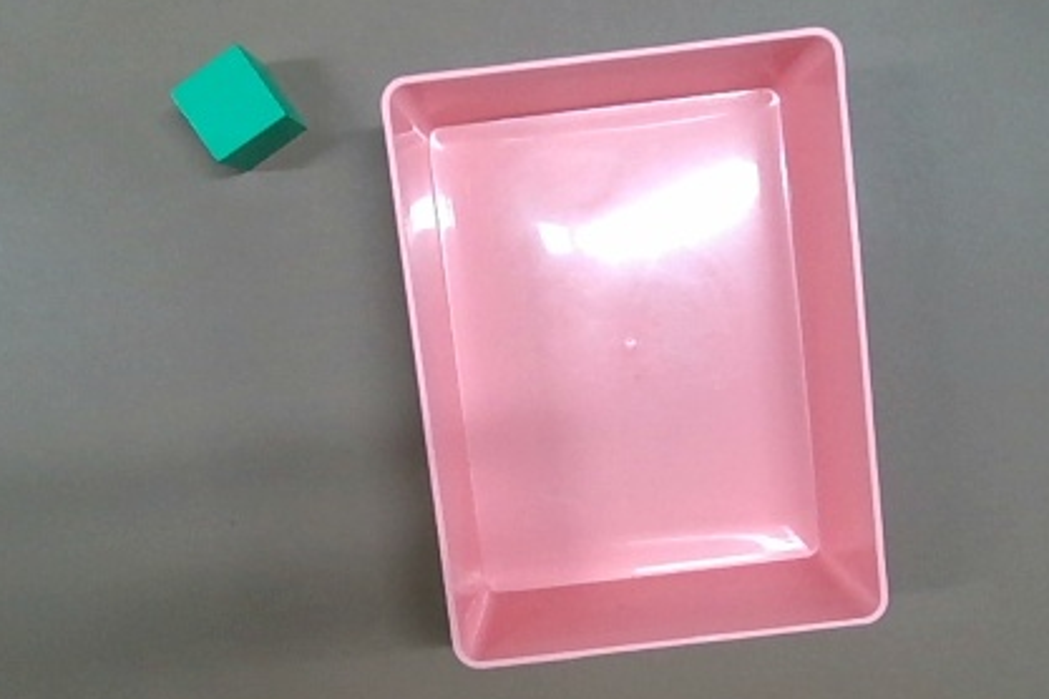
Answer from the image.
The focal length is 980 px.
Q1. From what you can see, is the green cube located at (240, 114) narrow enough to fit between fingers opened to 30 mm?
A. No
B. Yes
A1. A

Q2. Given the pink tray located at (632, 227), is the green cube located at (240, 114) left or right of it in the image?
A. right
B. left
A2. B

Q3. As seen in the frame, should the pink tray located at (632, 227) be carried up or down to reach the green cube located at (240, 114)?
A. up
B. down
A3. A

